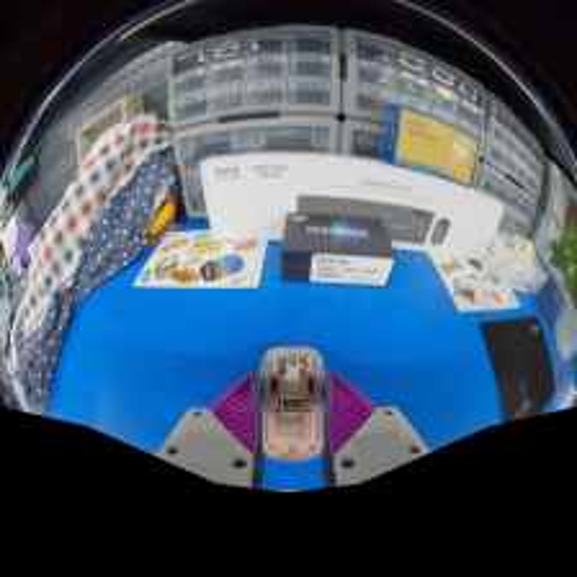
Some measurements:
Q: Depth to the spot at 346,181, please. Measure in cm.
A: 28.1 cm
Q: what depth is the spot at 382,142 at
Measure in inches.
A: 10.8 in
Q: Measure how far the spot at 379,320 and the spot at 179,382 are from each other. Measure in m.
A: 0.238 m
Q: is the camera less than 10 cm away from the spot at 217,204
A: no
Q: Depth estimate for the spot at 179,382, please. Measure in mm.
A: 200 mm
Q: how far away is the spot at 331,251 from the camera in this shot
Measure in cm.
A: 26.2 cm
